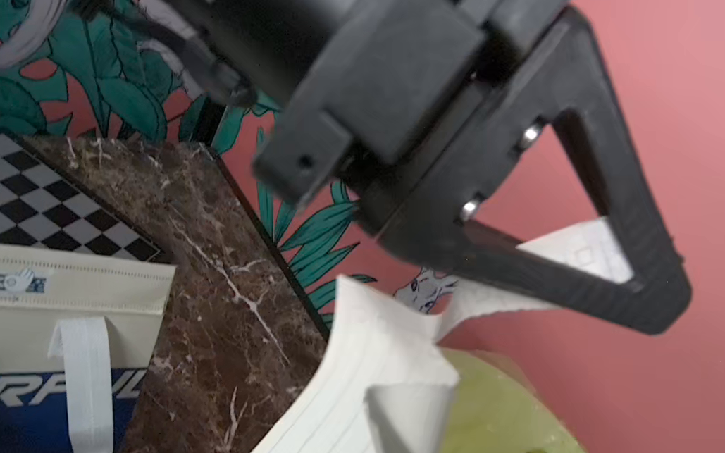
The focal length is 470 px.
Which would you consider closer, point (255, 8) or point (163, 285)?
point (255, 8)

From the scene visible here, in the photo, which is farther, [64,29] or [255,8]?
[64,29]

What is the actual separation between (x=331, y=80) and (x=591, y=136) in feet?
0.210

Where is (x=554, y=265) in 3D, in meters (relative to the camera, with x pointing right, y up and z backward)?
(0.050, -0.010, -0.121)

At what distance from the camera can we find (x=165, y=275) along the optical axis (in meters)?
0.340

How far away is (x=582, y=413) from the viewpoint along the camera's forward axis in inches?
21.40

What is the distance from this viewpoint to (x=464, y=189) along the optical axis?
0.364 ft

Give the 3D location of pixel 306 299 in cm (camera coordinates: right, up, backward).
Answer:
(-9.2, -11.6, -80.6)

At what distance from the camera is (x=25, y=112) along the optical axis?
0.734 m

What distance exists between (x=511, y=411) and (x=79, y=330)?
343 mm

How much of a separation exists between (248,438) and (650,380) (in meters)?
0.460

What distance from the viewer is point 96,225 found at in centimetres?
63.0

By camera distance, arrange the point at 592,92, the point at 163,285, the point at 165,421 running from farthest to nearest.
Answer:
the point at 165,421, the point at 163,285, the point at 592,92

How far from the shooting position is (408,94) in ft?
0.271

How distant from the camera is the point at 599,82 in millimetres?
103

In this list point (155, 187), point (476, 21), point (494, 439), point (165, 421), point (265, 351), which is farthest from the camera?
point (155, 187)

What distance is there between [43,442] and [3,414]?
3.6cm

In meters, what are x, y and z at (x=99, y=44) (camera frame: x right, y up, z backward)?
(-0.394, 0.255, -0.727)

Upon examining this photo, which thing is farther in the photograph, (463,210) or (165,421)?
(165,421)

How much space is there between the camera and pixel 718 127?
1.464 feet

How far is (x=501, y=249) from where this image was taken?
4.66 inches

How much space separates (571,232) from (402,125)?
0.069 meters

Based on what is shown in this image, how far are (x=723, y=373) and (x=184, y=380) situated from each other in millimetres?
587
